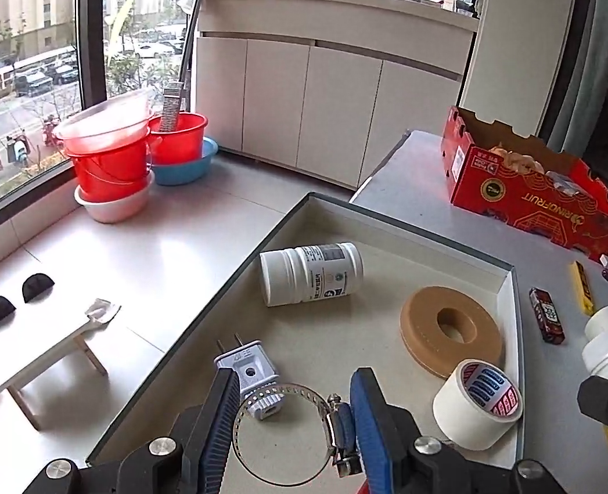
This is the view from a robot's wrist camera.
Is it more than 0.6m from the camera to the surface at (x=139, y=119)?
Yes.
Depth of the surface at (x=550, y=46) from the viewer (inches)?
28.5in.
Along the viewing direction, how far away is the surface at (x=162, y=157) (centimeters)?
135.6cm.
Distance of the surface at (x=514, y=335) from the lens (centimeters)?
22.6cm.
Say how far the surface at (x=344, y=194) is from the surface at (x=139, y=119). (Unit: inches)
34.3in.
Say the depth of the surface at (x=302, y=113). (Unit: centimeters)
136.9cm.
